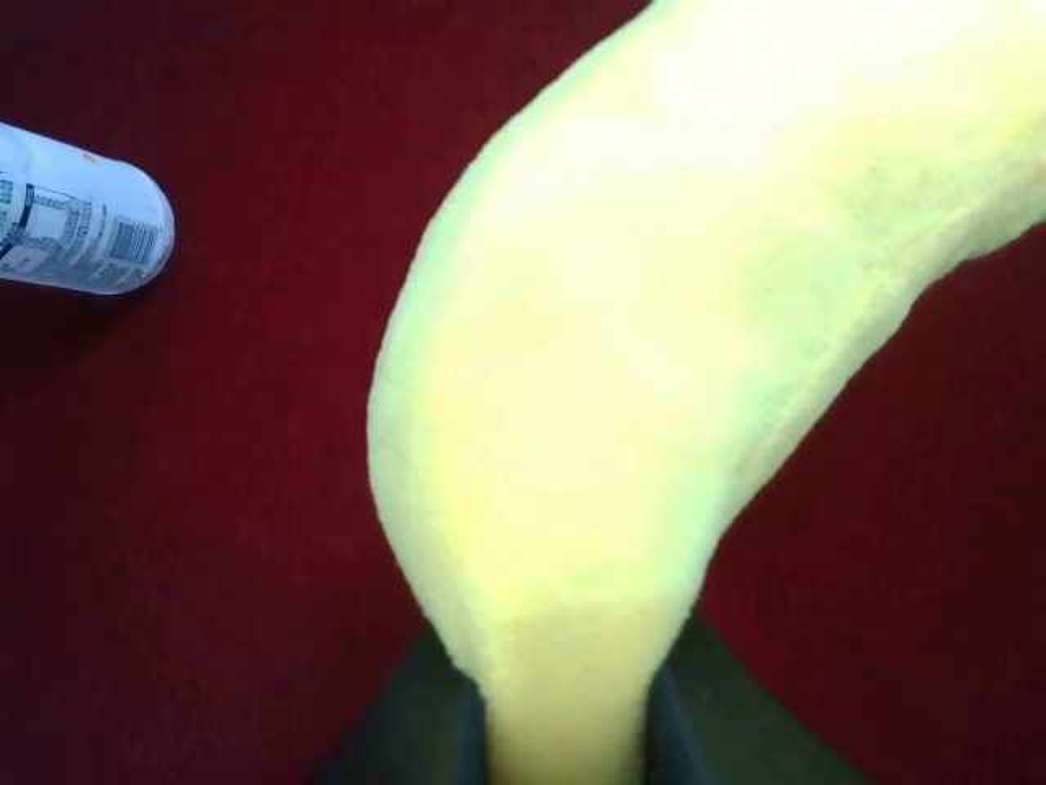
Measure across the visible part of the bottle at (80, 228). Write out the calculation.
Physical size ≈ 4.5 cm
Opposite edges: (70, 289), (92, 155)
Size in the image = √((92 − 70)² + (289 − 155)²) = 136 px
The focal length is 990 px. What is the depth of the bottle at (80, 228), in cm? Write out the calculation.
Distance = focal length × physical size ÷ size in the image = 990 × 4.5 ÷ 136 = 32.8 cm
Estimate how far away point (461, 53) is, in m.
0.347
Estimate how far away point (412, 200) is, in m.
0.352
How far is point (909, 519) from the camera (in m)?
0.318
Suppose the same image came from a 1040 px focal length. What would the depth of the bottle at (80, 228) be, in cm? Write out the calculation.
Distance = focal length × physical size ÷ size in the image = 1040 × 4.5 ÷ 136 = 34.4 cm
